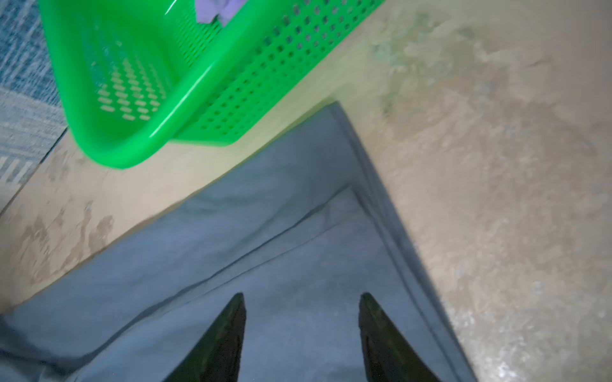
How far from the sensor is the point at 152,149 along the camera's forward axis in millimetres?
116

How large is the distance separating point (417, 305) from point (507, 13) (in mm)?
190

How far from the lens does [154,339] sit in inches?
8.81

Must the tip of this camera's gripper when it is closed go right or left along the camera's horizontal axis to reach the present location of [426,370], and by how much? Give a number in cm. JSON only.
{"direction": "right", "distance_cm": 3.5}

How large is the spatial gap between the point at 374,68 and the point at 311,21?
6.3cm

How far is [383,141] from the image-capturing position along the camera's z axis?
162 mm

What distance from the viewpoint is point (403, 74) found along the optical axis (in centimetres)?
16.1

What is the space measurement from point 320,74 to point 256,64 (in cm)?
7.1

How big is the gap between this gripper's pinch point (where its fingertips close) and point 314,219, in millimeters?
84

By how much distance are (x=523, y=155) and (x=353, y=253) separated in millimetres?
120

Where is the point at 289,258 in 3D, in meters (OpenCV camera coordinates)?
(-0.011, 0.054, 0.178)

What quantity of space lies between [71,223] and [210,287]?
0.275 meters

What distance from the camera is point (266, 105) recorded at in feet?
0.597

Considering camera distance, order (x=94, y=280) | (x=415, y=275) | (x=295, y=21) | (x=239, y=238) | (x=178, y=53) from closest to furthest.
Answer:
(x=295, y=21), (x=415, y=275), (x=239, y=238), (x=178, y=53), (x=94, y=280)

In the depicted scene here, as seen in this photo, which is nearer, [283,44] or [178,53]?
[283,44]

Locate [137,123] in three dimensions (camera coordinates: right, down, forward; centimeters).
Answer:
(-12.8, -4.8, 16.7)

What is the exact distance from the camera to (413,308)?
0.144 metres

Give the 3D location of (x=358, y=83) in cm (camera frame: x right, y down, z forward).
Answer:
(4.5, -8.0, 17.3)

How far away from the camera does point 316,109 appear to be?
184 mm

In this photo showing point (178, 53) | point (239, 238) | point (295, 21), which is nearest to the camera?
point (295, 21)

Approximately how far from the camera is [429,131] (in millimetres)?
151

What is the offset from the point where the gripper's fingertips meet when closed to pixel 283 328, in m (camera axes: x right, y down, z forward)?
(-0.014, 0.056, 0.080)

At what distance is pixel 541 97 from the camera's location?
130 mm

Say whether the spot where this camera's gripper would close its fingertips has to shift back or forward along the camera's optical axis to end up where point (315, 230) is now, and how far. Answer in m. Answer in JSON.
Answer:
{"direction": "forward", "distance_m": 0.078}

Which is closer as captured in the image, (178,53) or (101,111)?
(101,111)

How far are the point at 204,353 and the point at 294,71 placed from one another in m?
0.168

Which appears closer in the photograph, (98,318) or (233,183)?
(233,183)
